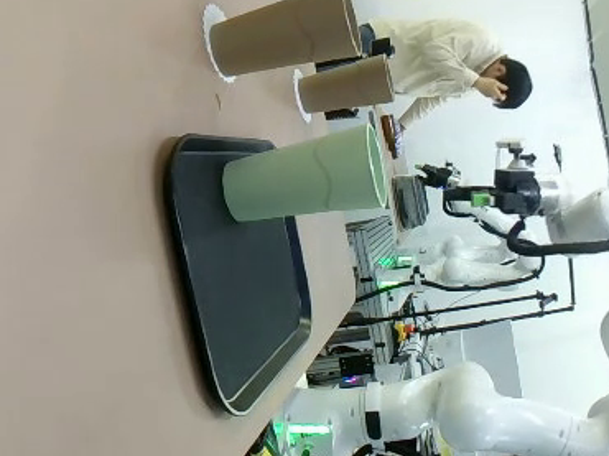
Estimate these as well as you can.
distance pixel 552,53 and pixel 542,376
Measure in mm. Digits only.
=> 2012
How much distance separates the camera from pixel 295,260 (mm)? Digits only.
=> 853
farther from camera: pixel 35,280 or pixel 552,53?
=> pixel 552,53
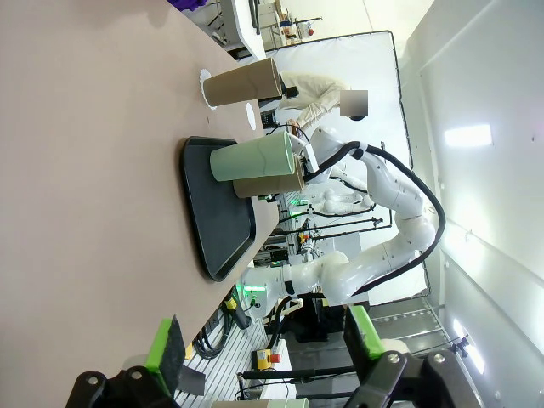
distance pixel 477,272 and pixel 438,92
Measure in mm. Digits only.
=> 2349
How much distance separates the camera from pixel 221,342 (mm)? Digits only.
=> 837
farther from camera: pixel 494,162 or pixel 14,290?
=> pixel 494,162
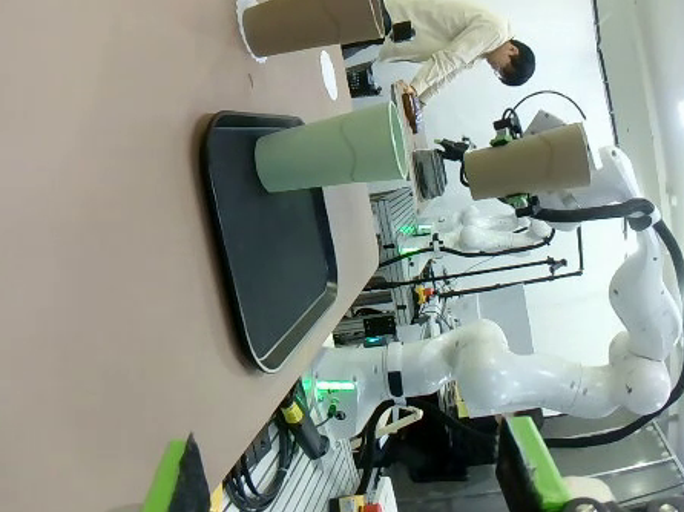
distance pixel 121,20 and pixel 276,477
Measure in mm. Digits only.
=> 721
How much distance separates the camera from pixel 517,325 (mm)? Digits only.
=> 2556
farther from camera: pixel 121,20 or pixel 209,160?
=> pixel 209,160
